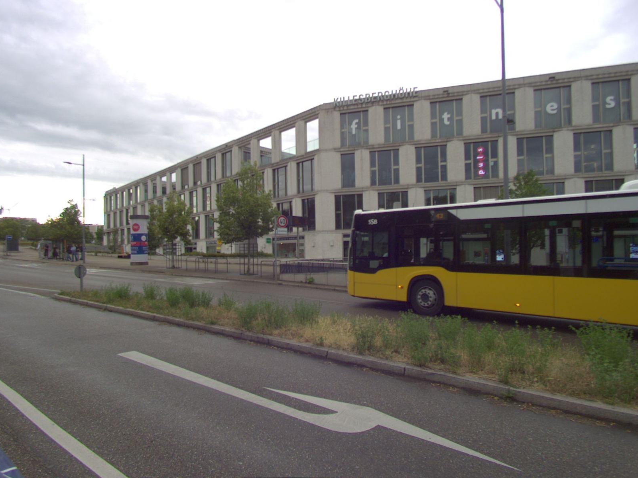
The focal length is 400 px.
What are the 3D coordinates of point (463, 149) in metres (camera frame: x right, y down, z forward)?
(12.88, -7.84, 36.67)

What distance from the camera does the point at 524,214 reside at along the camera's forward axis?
919cm

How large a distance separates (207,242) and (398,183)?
29.7 metres

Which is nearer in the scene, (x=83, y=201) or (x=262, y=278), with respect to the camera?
(x=262, y=278)

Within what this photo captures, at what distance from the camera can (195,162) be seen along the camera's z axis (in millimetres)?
58794

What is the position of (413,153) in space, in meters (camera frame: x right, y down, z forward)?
(8.69, -7.77, 37.58)

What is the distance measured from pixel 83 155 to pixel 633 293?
41695mm

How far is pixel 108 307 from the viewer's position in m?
9.38

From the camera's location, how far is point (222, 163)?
53.9 meters

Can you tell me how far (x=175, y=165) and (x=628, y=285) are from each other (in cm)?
6450

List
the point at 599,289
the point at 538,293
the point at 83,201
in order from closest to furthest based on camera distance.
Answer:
the point at 599,289, the point at 538,293, the point at 83,201

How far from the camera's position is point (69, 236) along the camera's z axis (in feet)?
136

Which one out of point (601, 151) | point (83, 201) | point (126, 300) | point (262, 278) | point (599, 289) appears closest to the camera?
point (599, 289)

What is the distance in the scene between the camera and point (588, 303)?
8335mm

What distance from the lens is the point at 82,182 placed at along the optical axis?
3680 cm

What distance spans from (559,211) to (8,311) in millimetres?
12706

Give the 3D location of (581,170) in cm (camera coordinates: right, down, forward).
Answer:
(2172, -552, 3454)

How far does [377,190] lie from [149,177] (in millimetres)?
50688

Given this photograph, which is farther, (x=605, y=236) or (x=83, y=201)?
(x=83, y=201)

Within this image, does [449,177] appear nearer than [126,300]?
No

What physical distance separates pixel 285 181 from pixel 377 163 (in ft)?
35.5

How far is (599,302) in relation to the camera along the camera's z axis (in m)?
8.21

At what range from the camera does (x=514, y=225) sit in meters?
11.6
